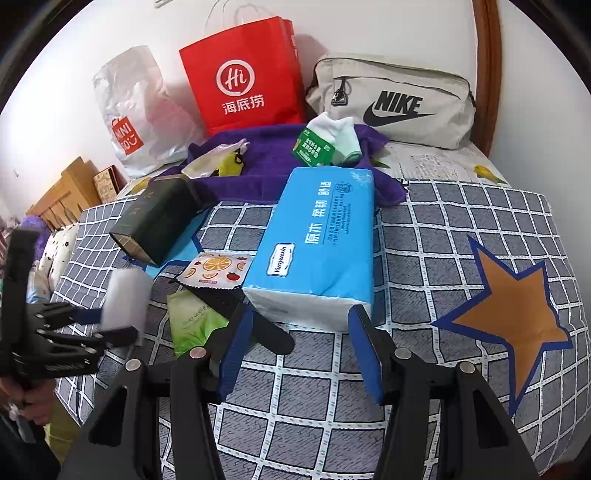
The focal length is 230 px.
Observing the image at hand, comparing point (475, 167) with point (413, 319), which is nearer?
point (413, 319)

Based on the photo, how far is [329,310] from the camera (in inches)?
5.75

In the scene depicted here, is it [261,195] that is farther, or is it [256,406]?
[261,195]

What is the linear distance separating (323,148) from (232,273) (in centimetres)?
21.6

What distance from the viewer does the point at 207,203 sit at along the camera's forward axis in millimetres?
318

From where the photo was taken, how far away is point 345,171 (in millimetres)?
216

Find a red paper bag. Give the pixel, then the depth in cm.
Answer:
[240,74], 34.3 cm

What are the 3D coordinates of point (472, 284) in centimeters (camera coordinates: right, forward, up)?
(16.9, 17.4, -3.3)

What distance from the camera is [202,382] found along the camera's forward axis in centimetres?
6.4

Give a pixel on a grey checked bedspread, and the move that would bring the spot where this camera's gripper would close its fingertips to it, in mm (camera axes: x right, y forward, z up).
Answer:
(462, 229), offset (190, 88, 62)

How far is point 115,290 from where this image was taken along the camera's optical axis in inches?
6.80

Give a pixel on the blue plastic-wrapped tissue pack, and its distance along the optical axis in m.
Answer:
[318, 247], 0.158 m

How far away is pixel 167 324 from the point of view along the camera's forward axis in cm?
19.5

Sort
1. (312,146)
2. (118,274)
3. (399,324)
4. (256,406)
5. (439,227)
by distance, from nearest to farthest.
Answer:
1. (256,406)
2. (399,324)
3. (118,274)
4. (439,227)
5. (312,146)

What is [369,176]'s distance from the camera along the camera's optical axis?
0.212 meters

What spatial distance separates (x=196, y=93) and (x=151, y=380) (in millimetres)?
542

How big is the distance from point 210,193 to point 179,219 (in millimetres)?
61

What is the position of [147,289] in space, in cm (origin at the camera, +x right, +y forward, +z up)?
(-16.3, 20.1, -4.1)

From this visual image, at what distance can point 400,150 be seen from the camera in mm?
354

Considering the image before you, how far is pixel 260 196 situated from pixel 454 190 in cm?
26.4
